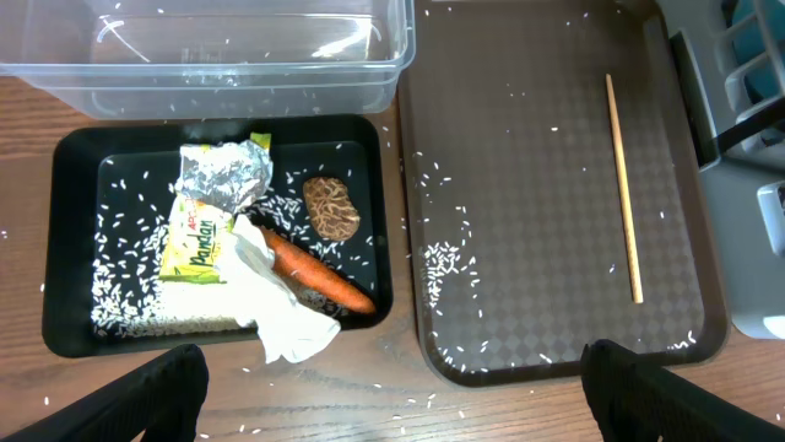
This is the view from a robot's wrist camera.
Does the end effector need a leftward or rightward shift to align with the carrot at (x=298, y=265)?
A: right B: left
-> B
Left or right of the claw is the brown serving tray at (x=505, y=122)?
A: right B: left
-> A
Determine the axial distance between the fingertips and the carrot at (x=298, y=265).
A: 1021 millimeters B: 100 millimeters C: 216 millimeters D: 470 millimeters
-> C
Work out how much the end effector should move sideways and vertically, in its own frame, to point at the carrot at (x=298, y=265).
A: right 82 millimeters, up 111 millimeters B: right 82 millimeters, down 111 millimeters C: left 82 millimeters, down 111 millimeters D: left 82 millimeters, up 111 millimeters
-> C
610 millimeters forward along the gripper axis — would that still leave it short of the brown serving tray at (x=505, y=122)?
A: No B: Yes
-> A
